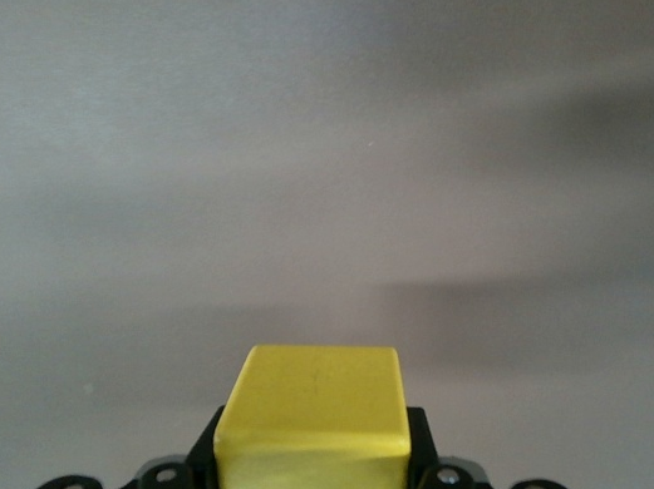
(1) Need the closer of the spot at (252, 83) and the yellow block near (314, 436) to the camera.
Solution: the yellow block near (314, 436)
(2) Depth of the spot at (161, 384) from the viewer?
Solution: 28.5 cm
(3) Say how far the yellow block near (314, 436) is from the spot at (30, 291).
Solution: 22.9 cm
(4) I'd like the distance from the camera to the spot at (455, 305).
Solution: 24.4 cm
